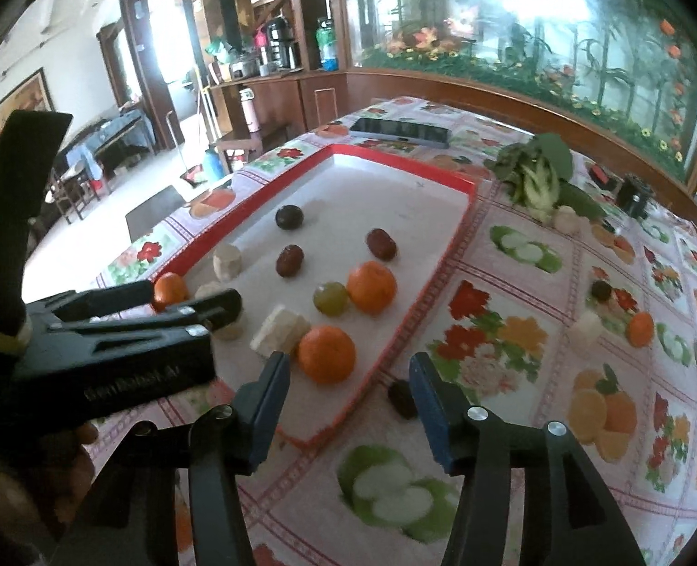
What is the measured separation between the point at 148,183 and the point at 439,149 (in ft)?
9.592

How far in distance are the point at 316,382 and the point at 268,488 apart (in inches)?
3.13

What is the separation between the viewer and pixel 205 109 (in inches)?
64.19

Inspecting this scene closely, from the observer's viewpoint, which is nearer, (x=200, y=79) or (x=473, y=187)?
(x=473, y=187)

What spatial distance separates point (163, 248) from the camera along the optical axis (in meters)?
0.277

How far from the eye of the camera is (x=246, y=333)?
20.5 centimetres

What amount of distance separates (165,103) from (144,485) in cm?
392.4

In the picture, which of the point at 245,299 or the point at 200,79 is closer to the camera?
the point at 245,299

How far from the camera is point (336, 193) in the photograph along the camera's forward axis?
0.314 m

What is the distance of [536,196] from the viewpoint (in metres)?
0.260

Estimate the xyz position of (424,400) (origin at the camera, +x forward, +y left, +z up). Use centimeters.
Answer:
(9.0, -2.7, -4.1)

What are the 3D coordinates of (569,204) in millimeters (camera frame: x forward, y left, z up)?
(284, -297, 106)

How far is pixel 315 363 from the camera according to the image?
16.0cm

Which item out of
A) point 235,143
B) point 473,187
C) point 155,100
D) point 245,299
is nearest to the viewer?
point 245,299

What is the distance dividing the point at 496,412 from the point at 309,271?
0.604 ft

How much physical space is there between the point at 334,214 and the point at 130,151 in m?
4.254

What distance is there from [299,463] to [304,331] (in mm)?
86

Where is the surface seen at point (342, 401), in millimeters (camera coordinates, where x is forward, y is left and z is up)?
(169, 4, -76)

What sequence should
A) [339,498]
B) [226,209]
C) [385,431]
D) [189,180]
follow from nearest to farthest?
[339,498] → [385,431] → [226,209] → [189,180]

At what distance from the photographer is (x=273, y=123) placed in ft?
4.477

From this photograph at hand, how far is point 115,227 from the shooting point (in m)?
1.760

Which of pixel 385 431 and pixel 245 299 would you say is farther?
pixel 245 299

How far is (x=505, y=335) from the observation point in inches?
7.48
